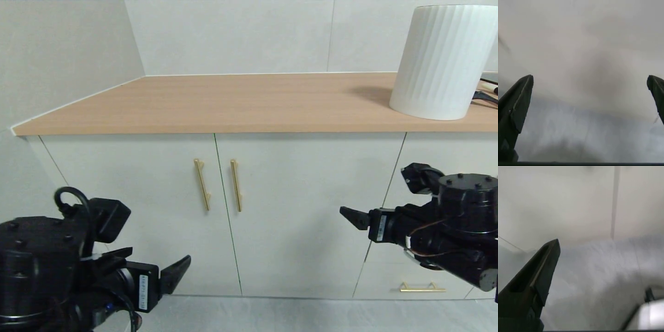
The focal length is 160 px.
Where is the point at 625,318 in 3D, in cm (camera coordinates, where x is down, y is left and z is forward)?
(31.3, -19.5, 66.4)

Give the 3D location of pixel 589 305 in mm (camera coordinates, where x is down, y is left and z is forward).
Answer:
(260, -41, 709)

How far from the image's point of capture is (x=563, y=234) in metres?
0.589

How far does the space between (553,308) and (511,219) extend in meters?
0.450

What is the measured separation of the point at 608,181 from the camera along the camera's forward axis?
0.350 m

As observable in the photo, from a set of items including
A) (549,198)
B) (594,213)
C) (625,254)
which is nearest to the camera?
(549,198)

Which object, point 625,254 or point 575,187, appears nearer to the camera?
point 575,187

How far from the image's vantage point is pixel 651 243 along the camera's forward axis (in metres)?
0.754

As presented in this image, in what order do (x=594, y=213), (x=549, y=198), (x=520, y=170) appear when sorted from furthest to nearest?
(x=594, y=213)
(x=549, y=198)
(x=520, y=170)

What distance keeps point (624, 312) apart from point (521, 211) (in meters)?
0.570

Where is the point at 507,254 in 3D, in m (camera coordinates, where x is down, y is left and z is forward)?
(0.023, 0.293, 0.683)

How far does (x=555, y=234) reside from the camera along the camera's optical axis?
584mm

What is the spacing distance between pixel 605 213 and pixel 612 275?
1.190ft

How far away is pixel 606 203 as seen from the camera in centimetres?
42.6

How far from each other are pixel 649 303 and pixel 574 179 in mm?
420

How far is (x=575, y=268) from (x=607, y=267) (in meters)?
0.161

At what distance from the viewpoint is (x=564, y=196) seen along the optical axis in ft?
1.285

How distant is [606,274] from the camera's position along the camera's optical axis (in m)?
0.742

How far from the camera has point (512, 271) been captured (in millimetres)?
698

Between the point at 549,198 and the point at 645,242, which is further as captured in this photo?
the point at 645,242

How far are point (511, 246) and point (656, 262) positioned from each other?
2.137 ft

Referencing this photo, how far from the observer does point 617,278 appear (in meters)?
0.728

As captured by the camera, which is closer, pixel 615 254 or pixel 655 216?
pixel 655 216
